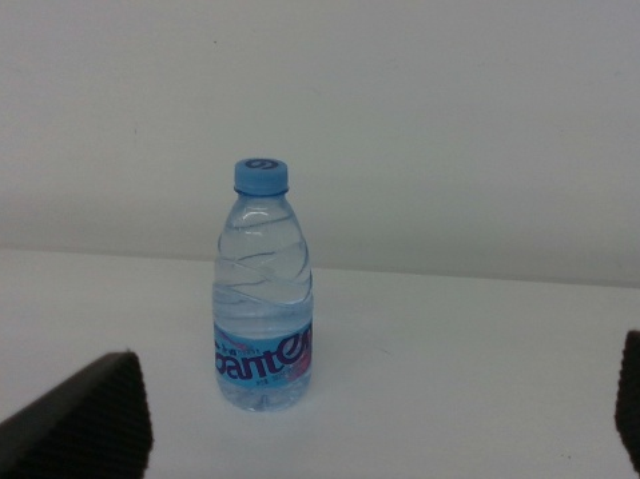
what's the side-to-side gap from the fingers to the bottle
Tell me briefly.
=> 2.6 in left.
If the hand keeps moving straight where it points, how far until the fingertips are level with the bottle? Tell me briefly.
=> 9.1 in from the fingertips.
